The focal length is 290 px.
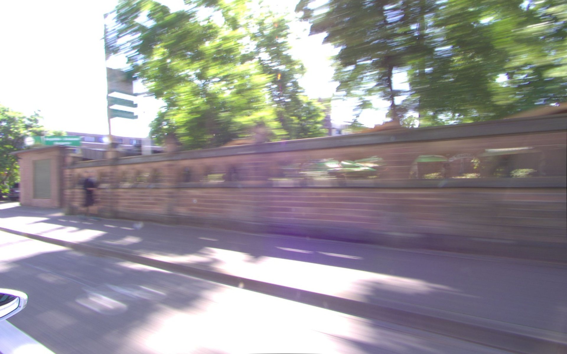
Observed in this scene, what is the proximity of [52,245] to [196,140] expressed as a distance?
640 centimetres

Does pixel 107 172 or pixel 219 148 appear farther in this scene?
pixel 107 172

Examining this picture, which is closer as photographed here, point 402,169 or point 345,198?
point 402,169

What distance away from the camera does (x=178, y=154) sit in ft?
30.8

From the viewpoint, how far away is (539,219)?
4580 mm

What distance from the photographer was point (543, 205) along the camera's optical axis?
456 cm

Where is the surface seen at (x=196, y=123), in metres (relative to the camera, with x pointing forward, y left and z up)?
(11.70, 3.53, 2.31)

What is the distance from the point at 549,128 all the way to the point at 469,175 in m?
1.26

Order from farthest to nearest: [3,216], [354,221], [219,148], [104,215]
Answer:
1. [3,216]
2. [104,215]
3. [219,148]
4. [354,221]

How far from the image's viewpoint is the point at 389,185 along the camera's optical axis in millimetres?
5699

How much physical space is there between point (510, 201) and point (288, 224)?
14.1 ft

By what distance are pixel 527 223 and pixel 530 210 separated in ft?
0.70

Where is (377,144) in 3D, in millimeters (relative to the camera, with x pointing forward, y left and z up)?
(5919, -1911, 747)

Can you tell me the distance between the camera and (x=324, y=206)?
21.5 ft

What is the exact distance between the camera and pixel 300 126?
31.5 m

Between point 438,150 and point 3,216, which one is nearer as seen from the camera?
point 438,150

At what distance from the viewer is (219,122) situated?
1218cm

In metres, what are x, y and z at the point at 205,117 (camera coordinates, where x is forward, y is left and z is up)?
(11.72, 3.15, 2.52)

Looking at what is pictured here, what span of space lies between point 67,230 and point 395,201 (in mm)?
9685

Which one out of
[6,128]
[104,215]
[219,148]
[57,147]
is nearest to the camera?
[219,148]

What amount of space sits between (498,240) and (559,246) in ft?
2.47

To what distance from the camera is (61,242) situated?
7.78m

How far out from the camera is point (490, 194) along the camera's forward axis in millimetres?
4953
